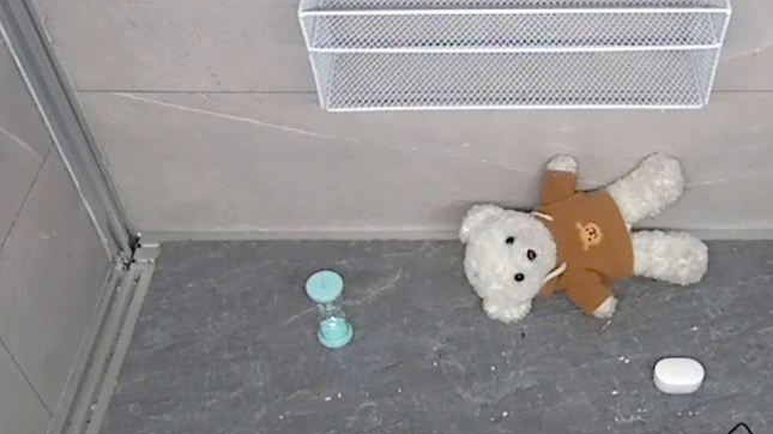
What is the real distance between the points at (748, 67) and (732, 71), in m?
0.02
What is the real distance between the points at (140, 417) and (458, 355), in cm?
38.9
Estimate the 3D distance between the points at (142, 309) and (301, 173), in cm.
27.9
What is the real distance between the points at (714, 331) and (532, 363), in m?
0.24
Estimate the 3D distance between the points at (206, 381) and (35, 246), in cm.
25.9
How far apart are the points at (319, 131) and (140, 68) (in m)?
0.22
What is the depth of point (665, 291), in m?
1.17
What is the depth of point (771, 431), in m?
1.03
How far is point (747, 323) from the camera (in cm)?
114.4
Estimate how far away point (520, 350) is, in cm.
110.5
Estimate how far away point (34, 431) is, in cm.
106.7
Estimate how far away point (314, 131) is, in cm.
114.3
